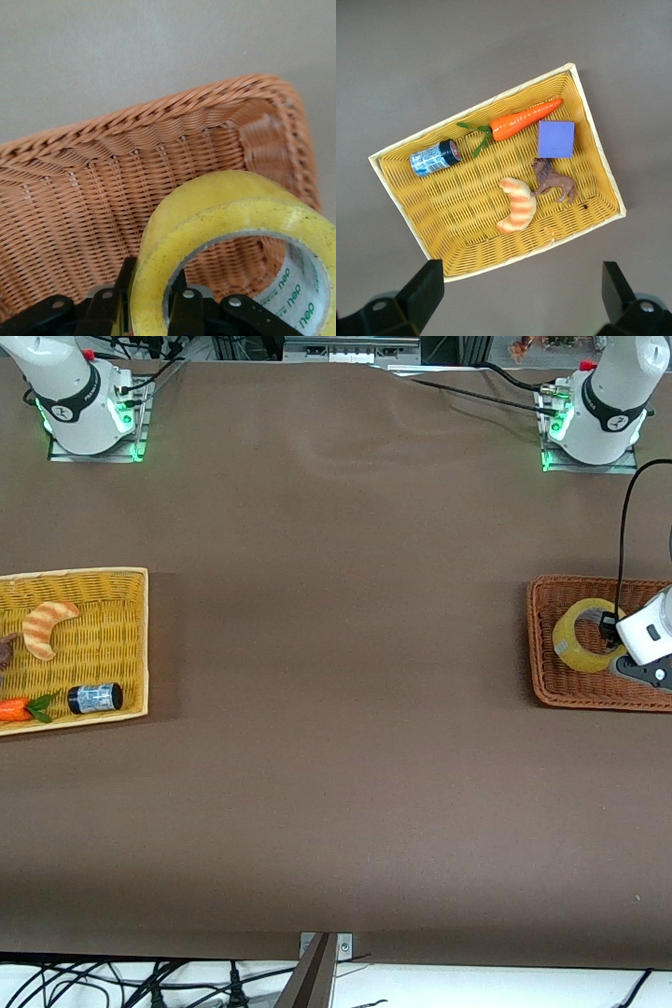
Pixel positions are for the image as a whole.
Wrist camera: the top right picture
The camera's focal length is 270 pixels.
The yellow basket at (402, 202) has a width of thirty-eight centimetres.
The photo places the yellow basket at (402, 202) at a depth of fifty centimetres.
